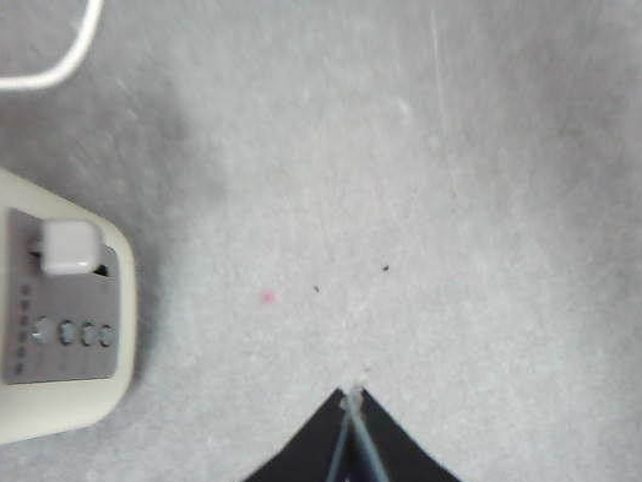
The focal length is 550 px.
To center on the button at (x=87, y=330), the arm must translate left.
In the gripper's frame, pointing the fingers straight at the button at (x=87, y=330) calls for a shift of 16 centimeters left and 6 centimeters down.
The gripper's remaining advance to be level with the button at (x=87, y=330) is 18 centimeters.
